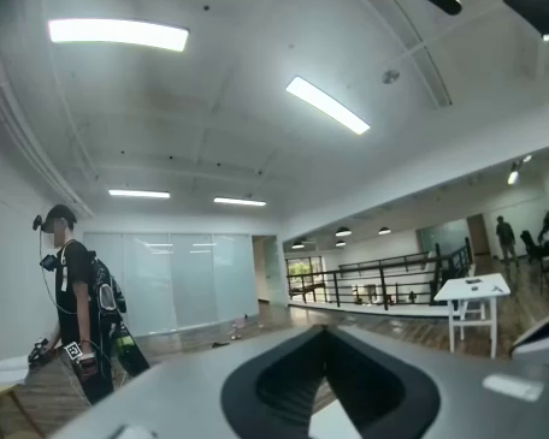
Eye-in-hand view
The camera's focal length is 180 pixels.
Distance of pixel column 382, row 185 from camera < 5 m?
yes
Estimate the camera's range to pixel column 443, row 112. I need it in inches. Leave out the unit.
73.7
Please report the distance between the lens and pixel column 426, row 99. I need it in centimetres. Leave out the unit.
203.1
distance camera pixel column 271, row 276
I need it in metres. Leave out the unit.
5.275
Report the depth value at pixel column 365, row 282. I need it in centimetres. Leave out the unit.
340.9
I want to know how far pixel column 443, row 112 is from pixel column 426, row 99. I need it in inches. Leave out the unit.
14.1
